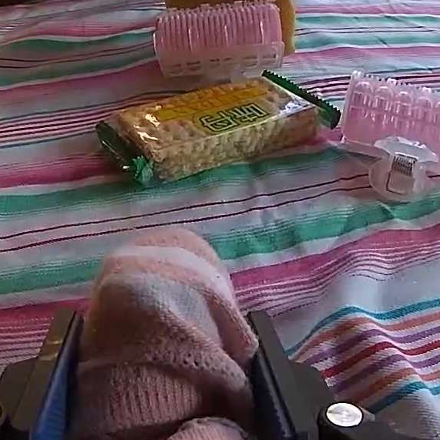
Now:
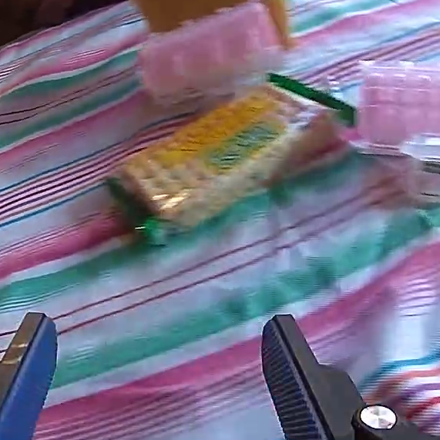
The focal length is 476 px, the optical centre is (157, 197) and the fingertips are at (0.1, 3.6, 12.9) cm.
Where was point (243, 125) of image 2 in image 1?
[237, 102]
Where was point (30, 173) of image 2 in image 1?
[23, 112]
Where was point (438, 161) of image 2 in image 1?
[407, 160]
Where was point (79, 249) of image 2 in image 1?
[63, 179]
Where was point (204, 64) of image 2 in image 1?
[213, 43]
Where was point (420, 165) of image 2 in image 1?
[391, 162]
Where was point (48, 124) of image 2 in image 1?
[47, 76]
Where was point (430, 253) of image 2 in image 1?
[389, 236]
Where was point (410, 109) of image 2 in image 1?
[389, 117]
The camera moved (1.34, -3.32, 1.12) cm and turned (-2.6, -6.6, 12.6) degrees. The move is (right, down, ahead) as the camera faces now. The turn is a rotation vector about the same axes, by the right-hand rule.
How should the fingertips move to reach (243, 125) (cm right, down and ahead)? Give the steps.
Same point in image 1: (237, 102)
Lens distortion: small
Without the rotation = (237, 102) rotated by (2.6, 6.6, -12.6) degrees = (269, 55)
Disparity in y = 55 − 125 = -70 px
Pixels from centre = 55 − 197 = -142 px
Depth = (focal length × move down − pixels from centre × move ahead) / disparity = (476 × (-3.32) − (-142) × 1.12) / (-70) = (-1580.32 − (-159.04)) / (-70) = -1421.28 / (-70) = 20.3 cm
Right of the camera ≈ 3.8 cm
Down from the camera ≈ -3.2 cm
Offset = (right, down, depth) − fingertips = (3.8, -3.2, 20.3) − (0.1, 3.6, 12.9) = (3.7, -6.8, 7.4) cm
If I closed now, would that point be between the fingertips? no
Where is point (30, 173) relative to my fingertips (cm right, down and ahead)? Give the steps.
Same point in image 1: (23, 112)
Lens distortion: small
Without the rotation = (23, 112) rotated by (2.6, 6.6, -12.6) degrees = (62, 117)
Disparity in y = 117 − 173 = -56 px
Pixels from centre = 117 − 197 = -80 px
Depth = (focal length × move down − pixels from centre × move ahead) / disparity = (476 × (-3.32) − (-80) × 1.12) / (-56) = (-1580.32 − (-89.6)) / (-56) = -1490.72 / (-56) = 26.6 cm
Right of the camera ≈ -7.3 cm
Down from the camera ≈ -1.4 cm
Offset = (right, down, depth) − fingertips = (-7.3, -1.4, 26.6) − (0.1, 3.6, 12.9) = (-7.4, -5.0, 13.7) cm
If I closed now, would that point be between the fingertips? no
